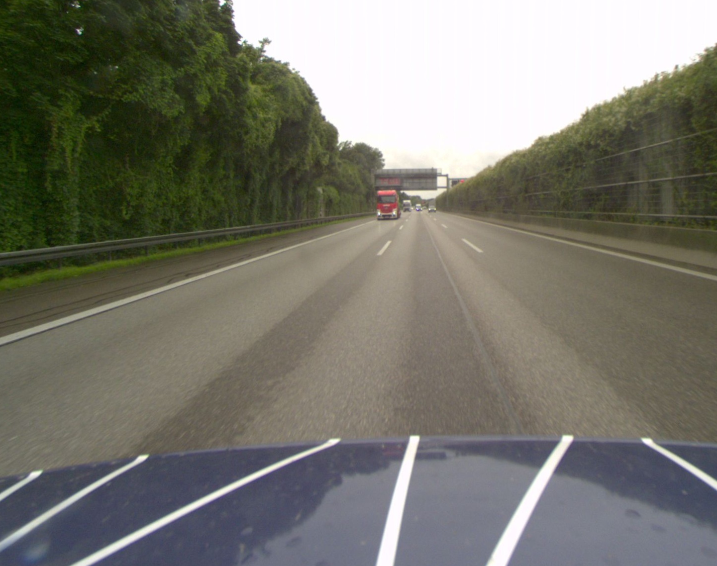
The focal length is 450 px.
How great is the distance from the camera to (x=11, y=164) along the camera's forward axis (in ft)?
44.0

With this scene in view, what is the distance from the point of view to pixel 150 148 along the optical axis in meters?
17.9

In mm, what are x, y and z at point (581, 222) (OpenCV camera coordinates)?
(8516, -2242, 16089)

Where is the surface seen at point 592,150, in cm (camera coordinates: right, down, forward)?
(922, -514, 1617)

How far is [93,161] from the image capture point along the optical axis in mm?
16668

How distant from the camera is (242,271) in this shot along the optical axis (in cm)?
1305

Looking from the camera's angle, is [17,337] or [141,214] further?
[141,214]

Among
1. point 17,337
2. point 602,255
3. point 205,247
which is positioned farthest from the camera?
point 205,247

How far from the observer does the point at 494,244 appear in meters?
17.4

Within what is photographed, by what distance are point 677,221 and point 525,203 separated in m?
18.1

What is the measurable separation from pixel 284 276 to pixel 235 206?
56.7ft

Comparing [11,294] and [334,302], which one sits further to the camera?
[11,294]

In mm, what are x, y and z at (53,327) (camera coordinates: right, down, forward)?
(-4577, 590, 7808)

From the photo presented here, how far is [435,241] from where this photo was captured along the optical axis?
19993 millimetres

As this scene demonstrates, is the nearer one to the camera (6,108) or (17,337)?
(17,337)

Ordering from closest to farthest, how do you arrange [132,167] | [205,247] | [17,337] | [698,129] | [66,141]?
[17,337] < [698,129] < [66,141] < [132,167] < [205,247]

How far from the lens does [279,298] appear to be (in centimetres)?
906

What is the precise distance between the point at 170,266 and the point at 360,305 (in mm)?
9440

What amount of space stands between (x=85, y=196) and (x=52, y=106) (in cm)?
326

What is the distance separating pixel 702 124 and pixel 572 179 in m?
9.90

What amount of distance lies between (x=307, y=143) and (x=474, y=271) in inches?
948

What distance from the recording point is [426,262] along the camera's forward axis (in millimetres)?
13145

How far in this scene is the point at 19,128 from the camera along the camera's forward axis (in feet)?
43.0
